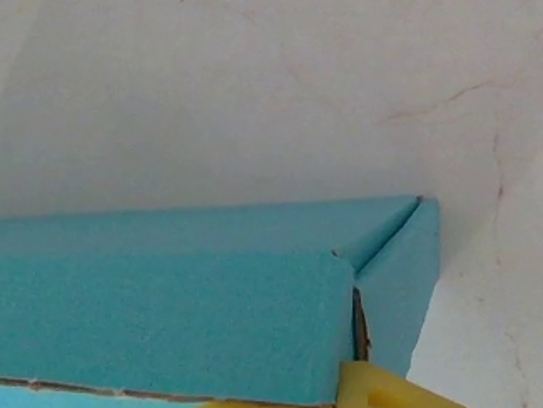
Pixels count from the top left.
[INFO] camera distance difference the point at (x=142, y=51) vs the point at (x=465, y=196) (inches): 1.3
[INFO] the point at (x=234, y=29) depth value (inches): 9.1
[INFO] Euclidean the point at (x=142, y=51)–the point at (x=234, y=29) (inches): 1.4
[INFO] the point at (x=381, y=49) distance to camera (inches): 8.5
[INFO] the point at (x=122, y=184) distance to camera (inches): 9.9
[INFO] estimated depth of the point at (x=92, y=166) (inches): 10.1
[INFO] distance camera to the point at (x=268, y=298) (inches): 3.8
